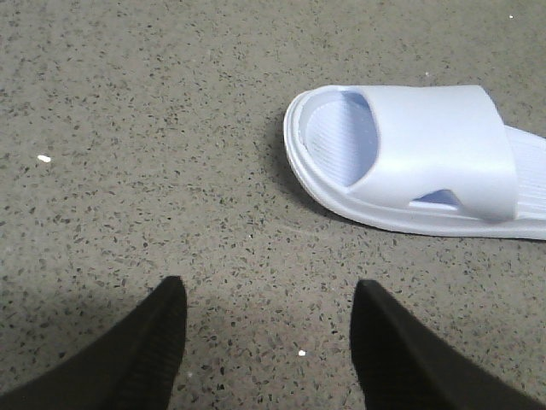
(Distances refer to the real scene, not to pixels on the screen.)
What is the Euclidean distance between point (29, 158) and point (173, 269)? -> ~3.5 inches
how far away is point (173, 269) from the camera in this shot -> ~7.9 inches
what is distance of point (368, 371) to the camera -> ~3.9 inches
How much distance separates the camera from point (29, 158)? -> ~8.0 inches
Camera distance of point (17, 105)? -> ~8.5 inches
What's the range from the camera to point (125, 198)? -> ~8.3 inches
What's the z-distance of point (136, 148) from the camera? -> ~8.9 inches
